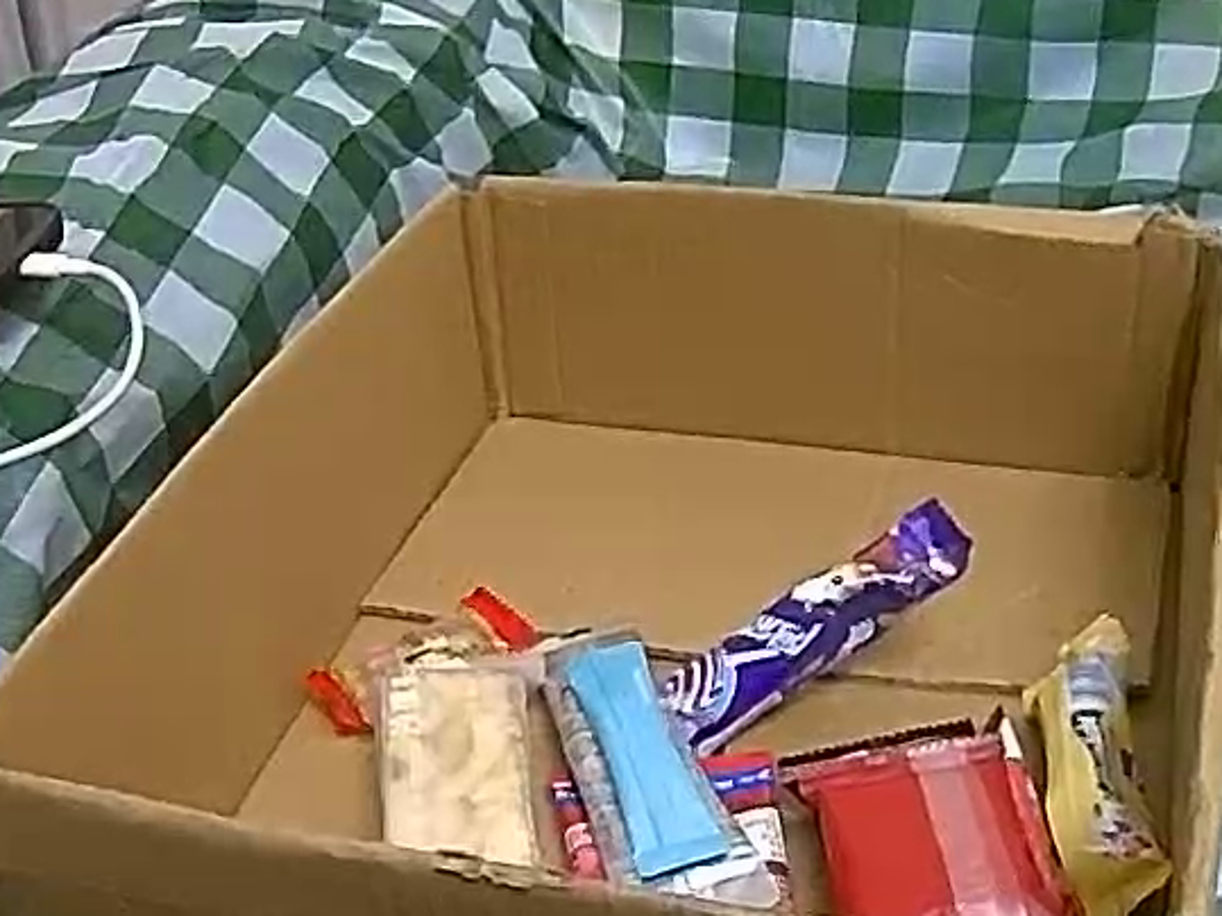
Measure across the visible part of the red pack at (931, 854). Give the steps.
Real size ≈ 6.0 cm
Opposite edges: (828, 889), (1043, 818)
Apparent size = √((1043 - 828)² + (889 - 818)²) = 226 px
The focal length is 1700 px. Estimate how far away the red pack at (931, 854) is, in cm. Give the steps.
Depth = focal length × real size / apparent size = 1700 × 6.0 / 226 = 45.1 cm
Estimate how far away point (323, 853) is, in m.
0.324
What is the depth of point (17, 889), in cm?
35.3
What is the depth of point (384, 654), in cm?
52.1
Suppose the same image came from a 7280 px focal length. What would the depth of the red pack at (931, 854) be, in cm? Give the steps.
Depth = focal length × real size / apparent size = 7280 × 6.0 / 226 = 193.3 cm
